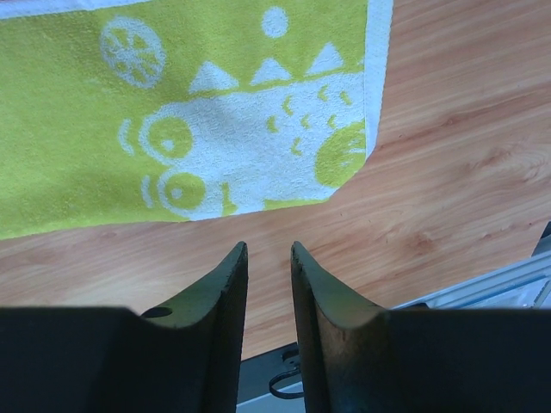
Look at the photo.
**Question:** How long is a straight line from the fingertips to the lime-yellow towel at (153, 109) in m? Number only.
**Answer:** 0.104

